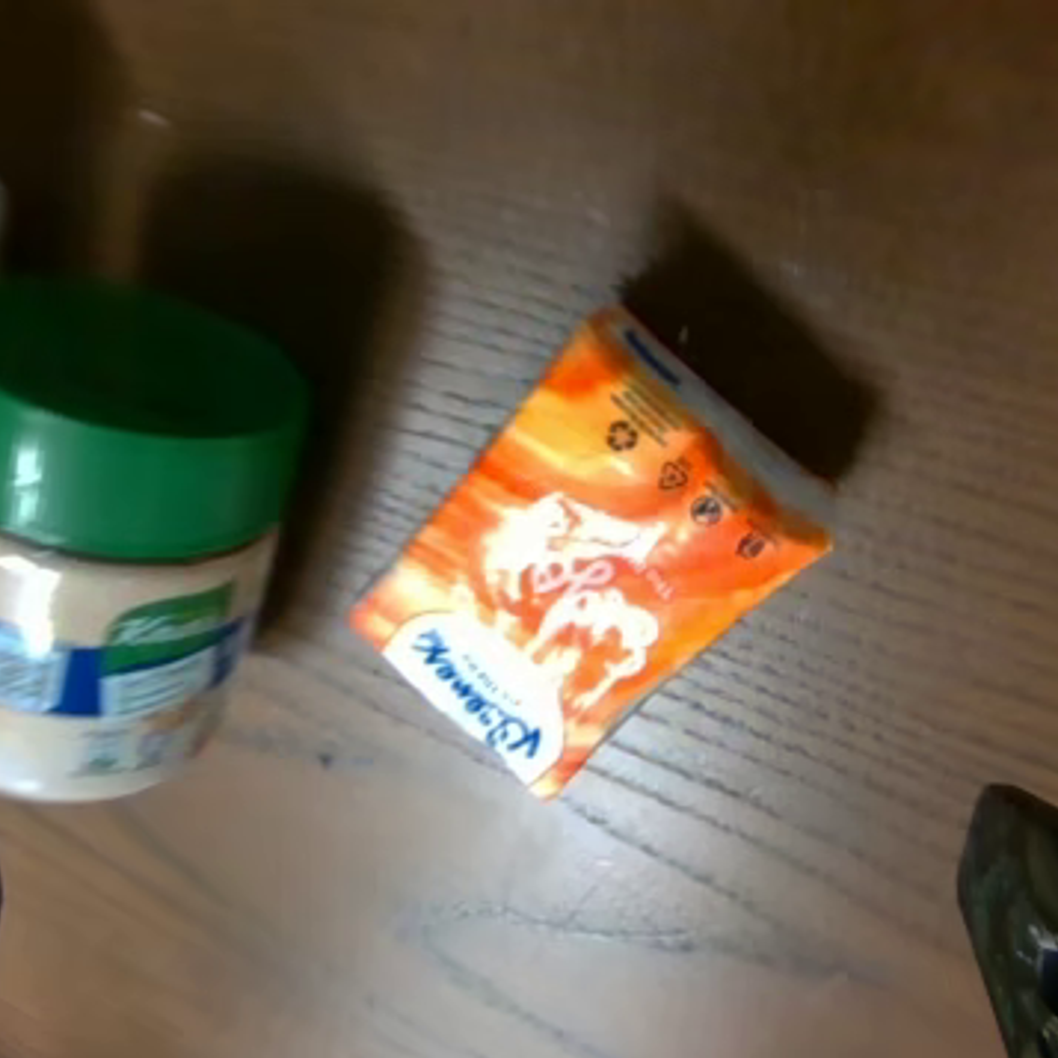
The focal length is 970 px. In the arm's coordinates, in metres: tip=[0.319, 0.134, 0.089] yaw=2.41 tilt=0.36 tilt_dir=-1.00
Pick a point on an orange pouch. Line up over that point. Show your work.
Orange pouch: at (617, 534)
Spot straight below the gripper: (605, 620)
Error right in the image ≈ 0.001 m
Error up in the image ≈ 0.014 m
Image right, in the arm's axes = (cos(yaw), sin(yaw)) = (cos(2.41), sin(2.41)) = (-0.744, 0.668)
Image up, in the arm's axes = (-sin(yaw), cos(yaw)) = (-0.668, -0.744)
Move = error right × image right + error up × image up = 0.001 × (-0.744, 0.668) + 0.014 × (-0.668, -0.744) = (-0.010, -0.010) m
Target = tip + move = (0.319, 0.134) + (-0.010, -0.010) = (0.309, 0.124) m
Distance to move = √((-0.010)² + (-0.010)²) = 0.014 m
Lined up to begin with (within 0.02 m)? 0.014 < 0.02, so yes
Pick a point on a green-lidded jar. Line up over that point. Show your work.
Green-lidded jar: at (117, 410)
Spot straight below the gripper: (605, 620)
Error right in the image ≈ -0.074 m
Error up in the image ≈ 0.032 m
Image right, in the arm's axes = (cos(yaw), sin(yaw)) = (cos(2.41), sin(2.41)) = (-0.744, 0.668)
Image up, in the arm's axes = (-sin(yaw), cos(yaw)) = (-0.668, -0.744)
Move = error right × image right + error up × image up = -0.074 × (-0.744, 0.668) + 0.032 × (-0.668, -0.744) = (0.034, -0.073) m
Target = tip + move = (0.319, 0.134) + (0.034, -0.073) = (0.353, 0.061) m
Distance to move = √(0.034² + (-0.073)²) = 0.081 m
Lined up to begin with (within 0.02 m)? 0.081 ≥ 0.02, so no
